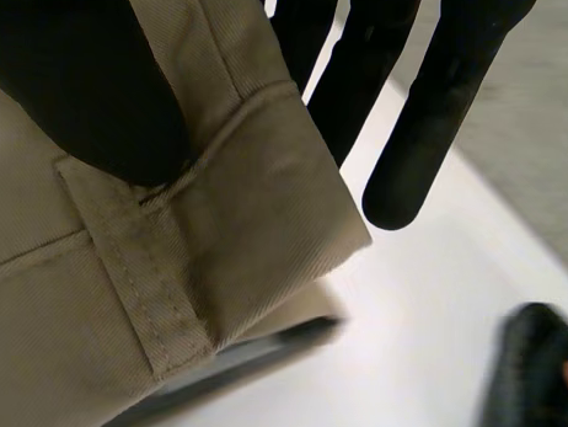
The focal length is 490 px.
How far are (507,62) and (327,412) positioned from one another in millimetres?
520

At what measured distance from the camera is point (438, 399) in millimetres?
298

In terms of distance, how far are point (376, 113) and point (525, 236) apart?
0.228 m

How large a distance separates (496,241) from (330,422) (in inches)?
13.35

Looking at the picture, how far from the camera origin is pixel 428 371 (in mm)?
309

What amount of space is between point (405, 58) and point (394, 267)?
40.1 cm

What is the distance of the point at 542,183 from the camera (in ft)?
2.032

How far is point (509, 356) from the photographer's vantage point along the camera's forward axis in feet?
1.232

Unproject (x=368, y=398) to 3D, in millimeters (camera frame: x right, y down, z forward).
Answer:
(45, 99, 263)

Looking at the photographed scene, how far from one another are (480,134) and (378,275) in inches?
15.10

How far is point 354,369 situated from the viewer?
0.884 feet

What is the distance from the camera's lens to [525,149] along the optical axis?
24.37 inches

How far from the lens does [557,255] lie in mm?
609

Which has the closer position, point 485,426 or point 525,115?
point 485,426

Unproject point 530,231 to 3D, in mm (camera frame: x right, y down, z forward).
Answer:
(293, 22, 603)

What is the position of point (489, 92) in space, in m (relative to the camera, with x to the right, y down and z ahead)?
(0.254, -0.150, 0.622)

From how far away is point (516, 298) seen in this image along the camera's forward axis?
0.454m

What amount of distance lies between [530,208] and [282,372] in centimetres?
50.9

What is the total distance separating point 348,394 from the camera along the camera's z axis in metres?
0.256

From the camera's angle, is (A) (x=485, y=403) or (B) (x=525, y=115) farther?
(B) (x=525, y=115)
